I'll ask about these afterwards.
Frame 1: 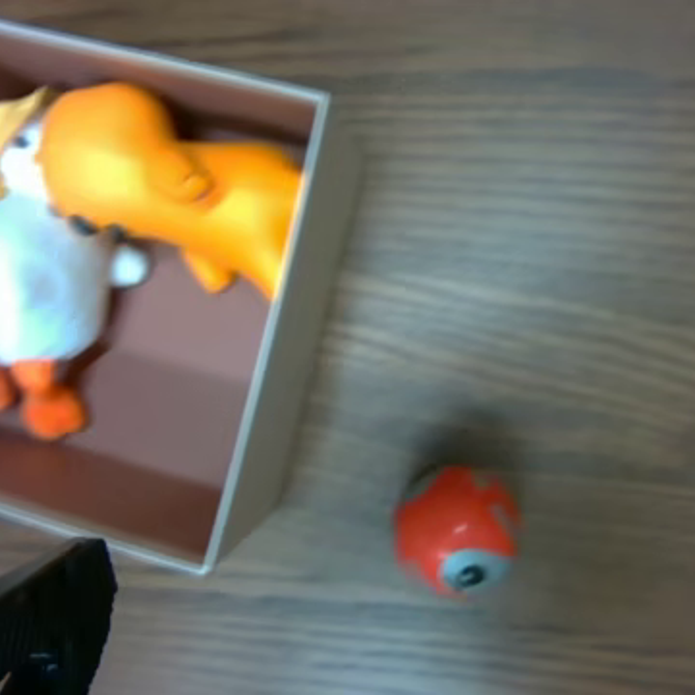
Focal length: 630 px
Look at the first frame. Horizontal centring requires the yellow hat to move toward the right.
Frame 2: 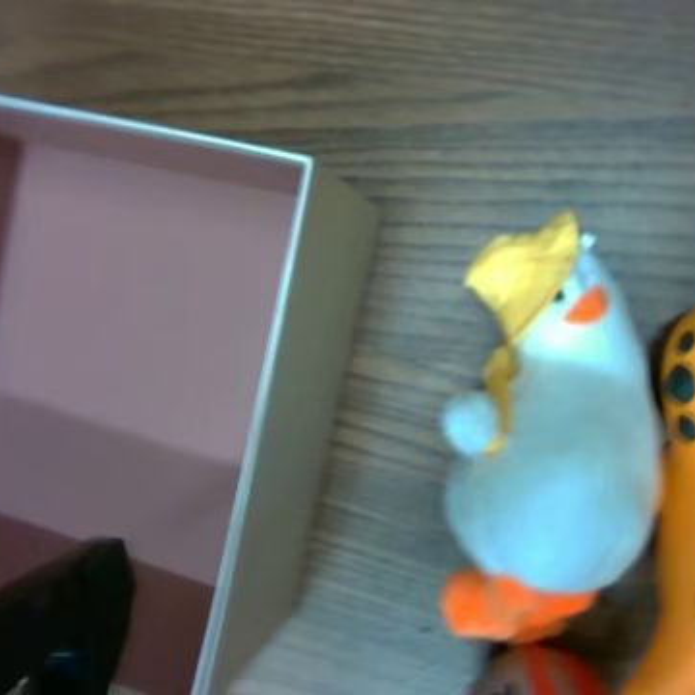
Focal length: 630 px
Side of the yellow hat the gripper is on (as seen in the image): left
